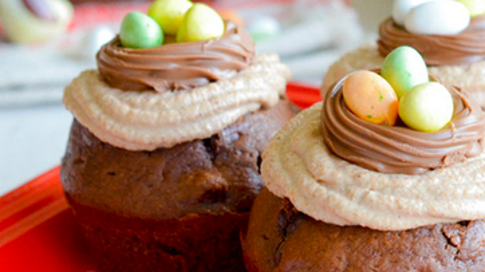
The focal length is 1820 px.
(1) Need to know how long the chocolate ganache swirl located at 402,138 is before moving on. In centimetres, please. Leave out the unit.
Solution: 4.0
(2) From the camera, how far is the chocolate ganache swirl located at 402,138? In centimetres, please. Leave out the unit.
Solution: 44.7
